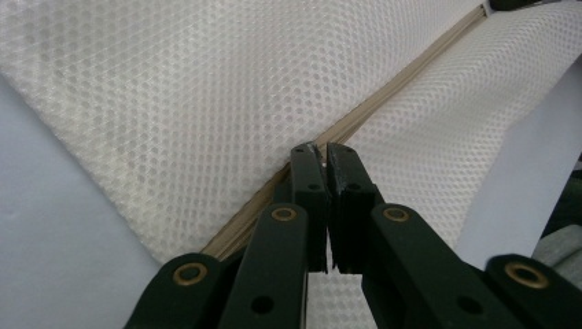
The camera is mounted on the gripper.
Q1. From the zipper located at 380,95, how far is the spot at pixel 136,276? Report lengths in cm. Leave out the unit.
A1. 14.1

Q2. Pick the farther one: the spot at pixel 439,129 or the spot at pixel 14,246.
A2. spot at pixel 439,129

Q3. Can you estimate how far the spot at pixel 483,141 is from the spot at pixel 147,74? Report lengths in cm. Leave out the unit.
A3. 18.8

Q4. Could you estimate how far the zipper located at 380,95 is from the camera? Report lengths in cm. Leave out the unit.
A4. 16.1

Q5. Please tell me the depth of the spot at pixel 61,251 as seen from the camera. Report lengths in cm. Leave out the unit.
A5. 10.4

